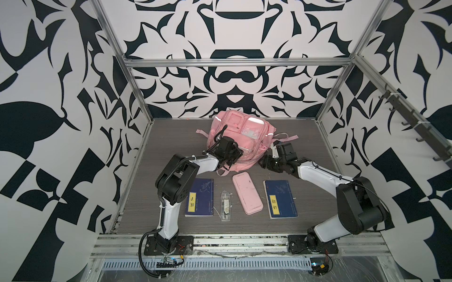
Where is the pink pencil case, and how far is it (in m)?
(252, 204), 0.844 m
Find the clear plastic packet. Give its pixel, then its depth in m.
(225, 195), 0.886 m
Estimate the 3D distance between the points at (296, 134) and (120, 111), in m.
1.041
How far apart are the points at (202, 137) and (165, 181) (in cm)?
66.6
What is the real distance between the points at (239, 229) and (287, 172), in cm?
34.6
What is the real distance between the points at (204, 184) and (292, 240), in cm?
46.7
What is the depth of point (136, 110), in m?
1.125
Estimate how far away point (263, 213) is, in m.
0.843
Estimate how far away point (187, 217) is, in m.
0.829
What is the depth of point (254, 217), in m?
0.834
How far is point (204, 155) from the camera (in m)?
0.694
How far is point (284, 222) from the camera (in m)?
0.817
